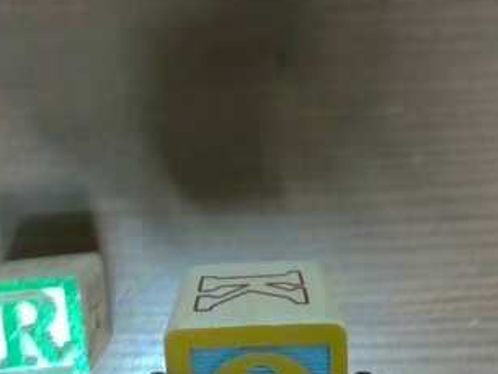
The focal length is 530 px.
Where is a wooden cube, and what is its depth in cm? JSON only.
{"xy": [255, 332], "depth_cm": 8.3}
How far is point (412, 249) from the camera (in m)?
0.172
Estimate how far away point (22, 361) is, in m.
0.135
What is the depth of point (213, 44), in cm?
16.0
